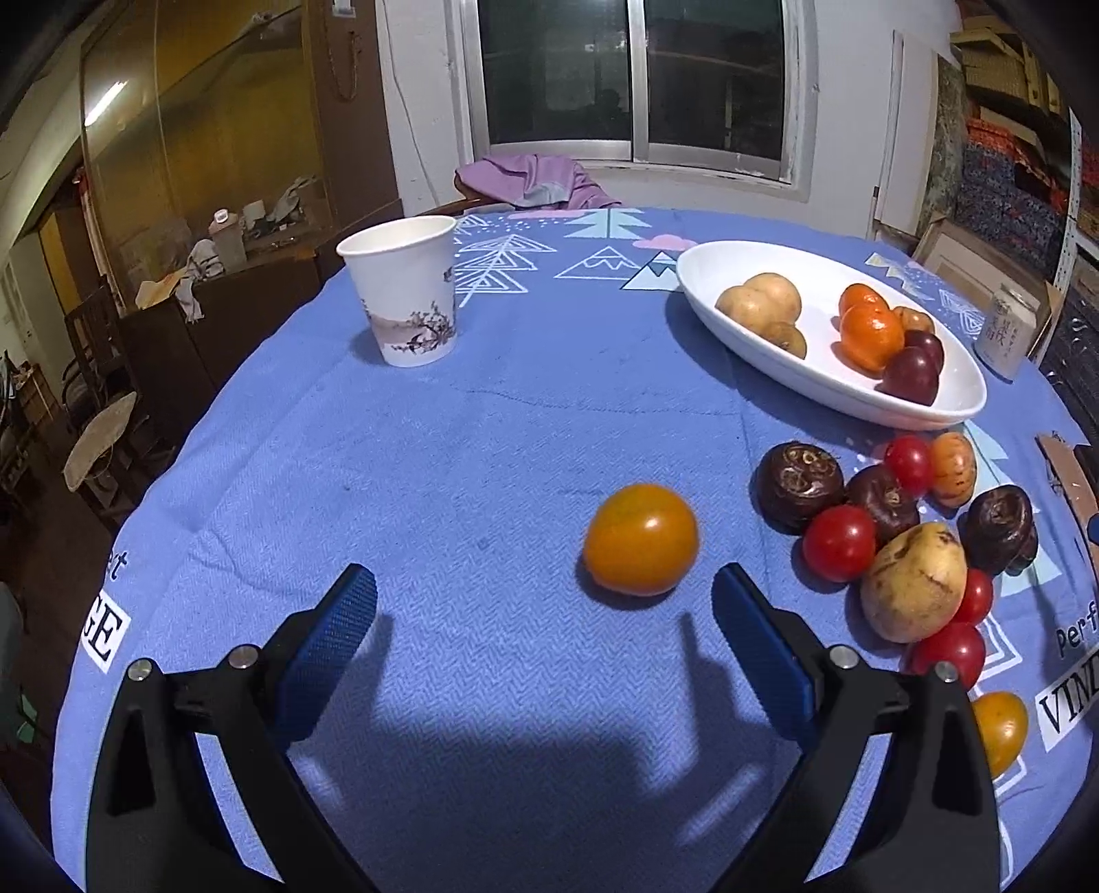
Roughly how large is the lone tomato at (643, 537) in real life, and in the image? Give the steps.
Actual size ≈ 3.6 cm
Edges: (625, 594), (661, 485)
Apparent size = √((661 − 625)² + (594 − 485)²) = 115 px
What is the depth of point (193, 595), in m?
0.133
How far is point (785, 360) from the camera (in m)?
0.179
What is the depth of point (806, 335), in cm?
25.3
